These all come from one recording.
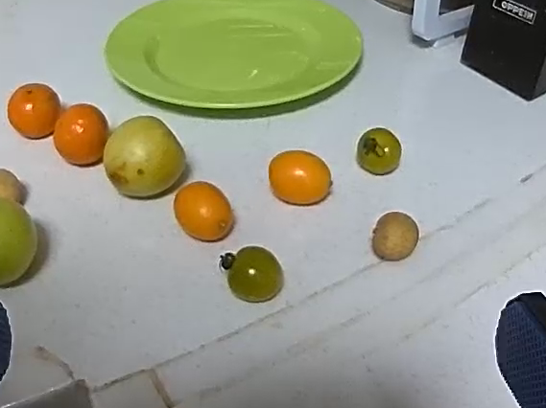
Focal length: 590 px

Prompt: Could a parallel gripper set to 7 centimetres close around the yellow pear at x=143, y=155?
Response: Yes

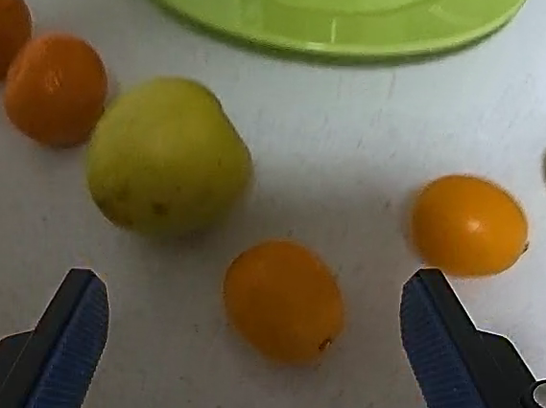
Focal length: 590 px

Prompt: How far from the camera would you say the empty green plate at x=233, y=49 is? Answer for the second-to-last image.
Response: 52.2 centimetres

